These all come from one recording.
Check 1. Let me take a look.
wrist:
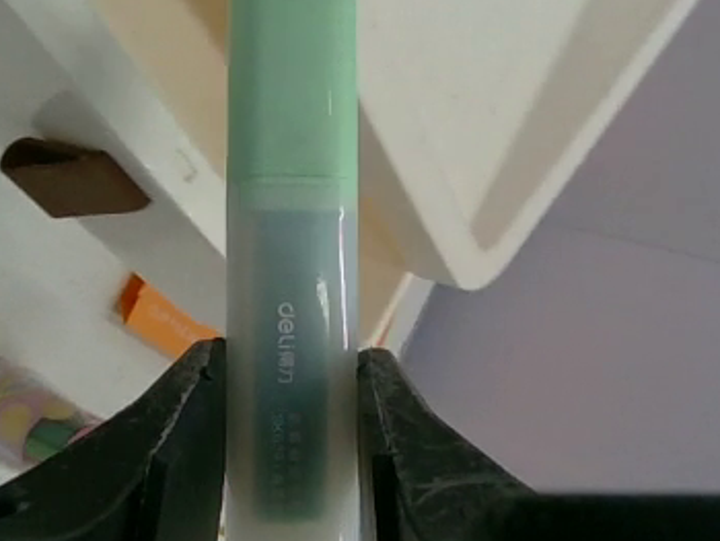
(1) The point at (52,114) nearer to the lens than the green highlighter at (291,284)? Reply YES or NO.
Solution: NO
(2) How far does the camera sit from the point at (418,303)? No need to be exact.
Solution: 0.82 m
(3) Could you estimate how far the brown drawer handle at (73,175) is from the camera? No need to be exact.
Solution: 0.19 m
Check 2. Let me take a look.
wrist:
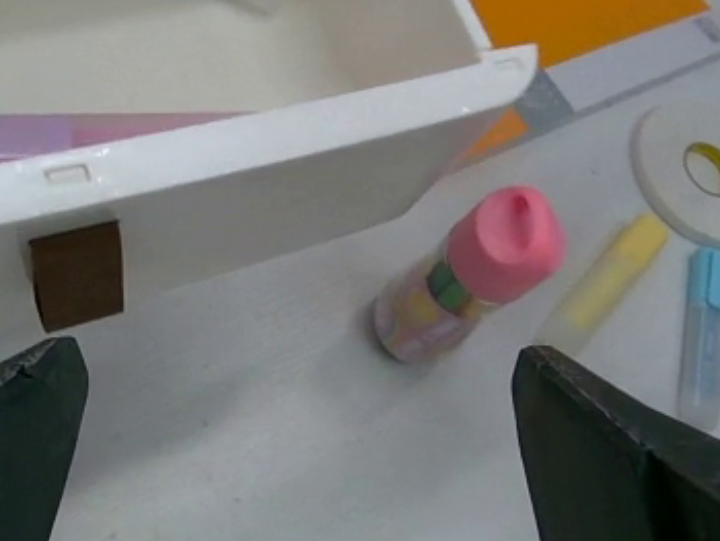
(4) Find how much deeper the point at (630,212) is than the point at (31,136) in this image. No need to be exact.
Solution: 0.31 m
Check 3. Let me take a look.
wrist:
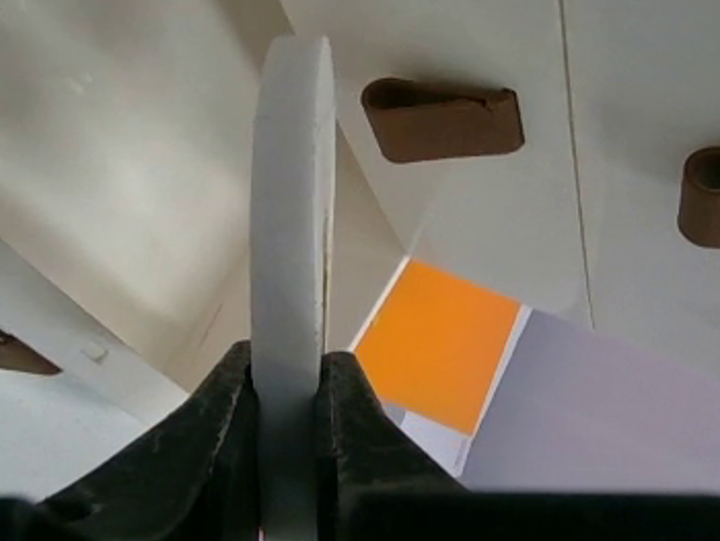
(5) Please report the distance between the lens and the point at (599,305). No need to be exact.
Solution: 0.26 m
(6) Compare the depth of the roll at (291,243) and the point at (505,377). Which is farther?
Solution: The point at (505,377)
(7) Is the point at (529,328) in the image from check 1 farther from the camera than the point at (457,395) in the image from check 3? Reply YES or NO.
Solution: YES
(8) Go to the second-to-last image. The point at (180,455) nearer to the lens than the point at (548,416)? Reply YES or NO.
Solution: NO
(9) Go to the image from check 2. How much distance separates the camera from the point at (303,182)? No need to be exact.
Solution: 0.21 m
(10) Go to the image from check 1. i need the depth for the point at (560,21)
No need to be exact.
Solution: 0.32 m
